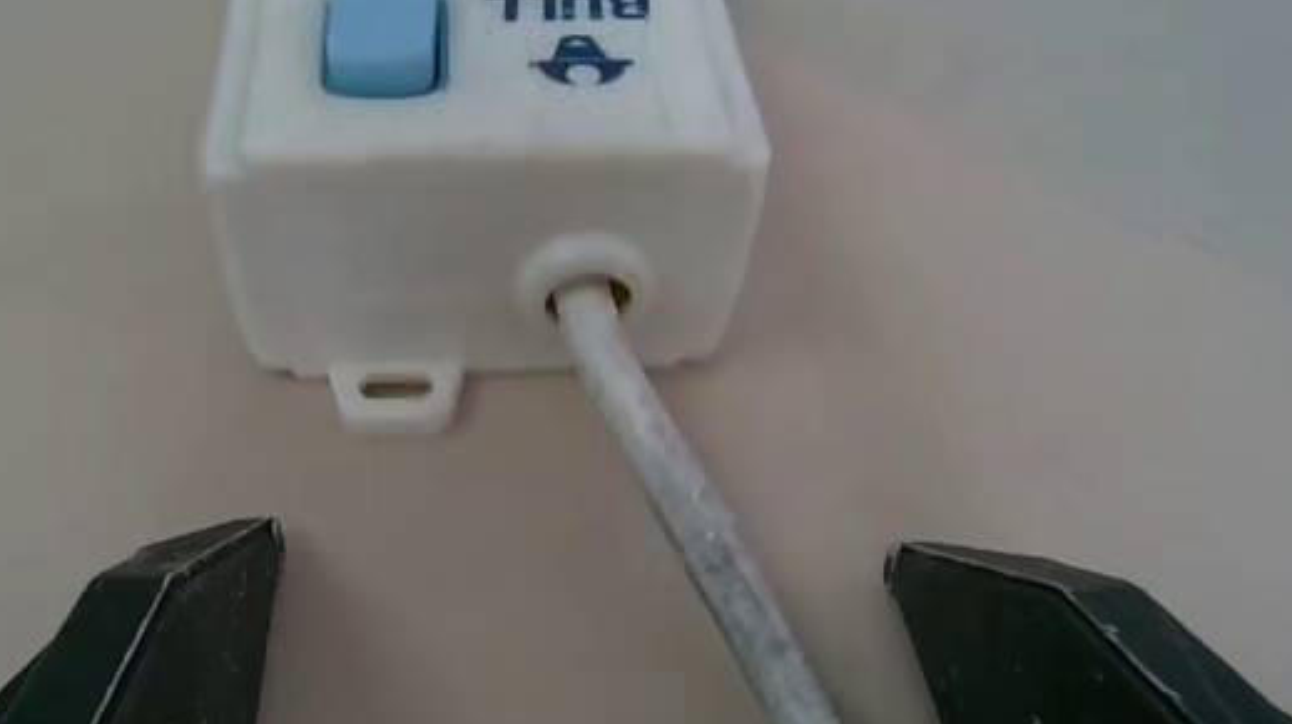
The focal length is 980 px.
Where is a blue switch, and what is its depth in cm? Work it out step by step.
Pixel: (384, 48)
Opposite edges: (324, 32), (441, 32)
Size in the image = 441 − 324 = 117 px
Physical size ≈ 1.1 cm
Distance = focal length × physical size / size in the image = 980 × 1.1 / 117 = 9.2 cm
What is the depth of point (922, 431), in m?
0.114
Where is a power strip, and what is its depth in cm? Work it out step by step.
Pixel: (484, 105)
Opposite edges: (205, 154), (767, 154)
Size in the image = 767 − 205 = 562 px
Physical size ≈ 5.4 cm
Distance = focal length × physical size / size in the image = 980 × 5.4 / 562 = 9.4 cm
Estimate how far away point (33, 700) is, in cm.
6.3
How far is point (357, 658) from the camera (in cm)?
9.8
